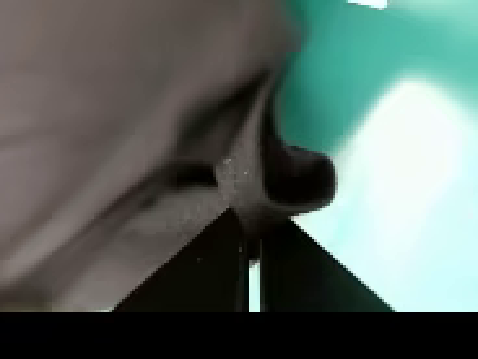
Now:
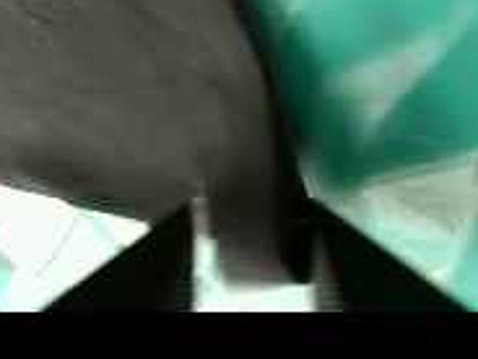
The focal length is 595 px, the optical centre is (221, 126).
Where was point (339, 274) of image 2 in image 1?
on the gripper
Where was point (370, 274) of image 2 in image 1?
on the gripper
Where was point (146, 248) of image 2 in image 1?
on the gripper
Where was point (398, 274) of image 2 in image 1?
on the gripper
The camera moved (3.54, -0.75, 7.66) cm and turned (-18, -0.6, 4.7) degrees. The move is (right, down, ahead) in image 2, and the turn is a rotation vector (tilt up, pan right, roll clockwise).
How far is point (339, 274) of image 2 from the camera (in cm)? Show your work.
Same point in image 1: it moves with the camera, so can't triangulate
Estimated depth ≈ 13.1 cm
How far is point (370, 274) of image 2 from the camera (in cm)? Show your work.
Same point in image 1: it moves with the camera, so can't triangulate
Estimated depth ≈ 12.1 cm
